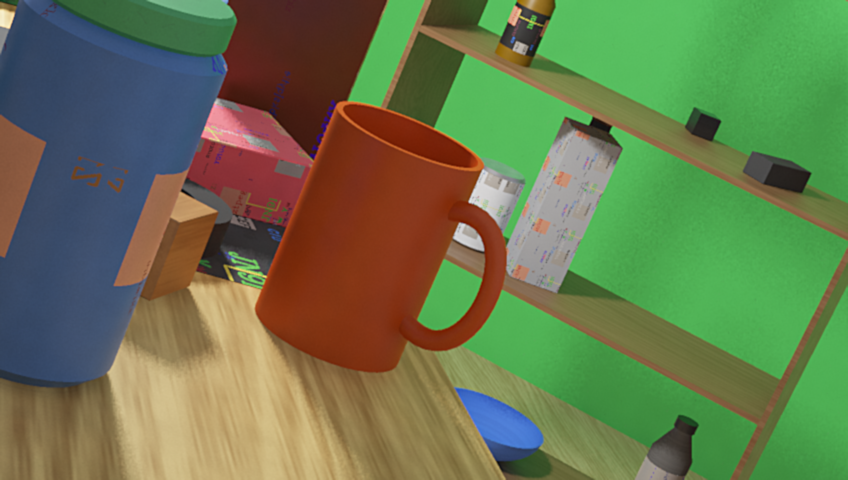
Roughly how far is pixel (672, 211) from the mug @ (377, 242) in the actual scene (m)? Just the number.
2.6
For this image, determine the depth of the mug @ (377, 242). Use m. Just the number.
0.8
Pick the nearer of pixel (483, 410) and pixel (8, 12).
pixel (8, 12)
What's the front-to-back distance from pixel (5, 365) to pixel (525, 394), relative to the camera (m)? Just the number.
2.8
Kindly provide the distance between pixel (8, 12) and pixel (261, 261). Use m. Just the number.
0.4
How far is it from pixel (525, 394) over to pixel (5, 365) (m)? Just the number.
2.8
Let me check the distance from pixel (483, 410) to pixel (783, 59). Use m. Just the number.
1.2
Range to pixel (672, 211) (m)? Just the number.
3.4
